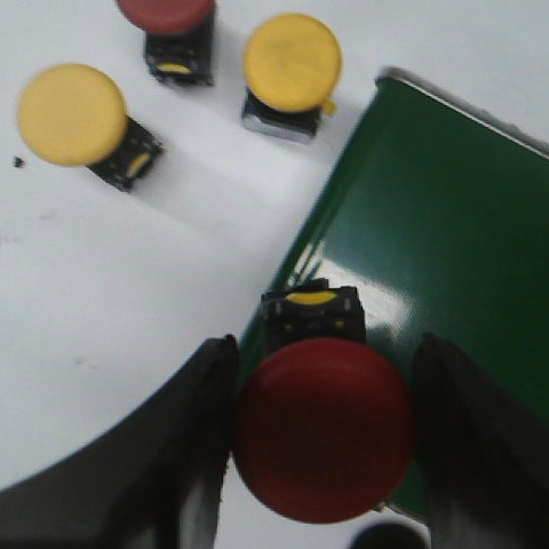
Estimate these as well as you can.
Which one is closer up, the yellow button at (72, 119) or the red button at (324, 408)?
A. the yellow button B. the red button
-> B. the red button
Could a parallel gripper set to 1.9 inches close around the red button at (324, 408)?
A. No B. Yes
-> B. Yes
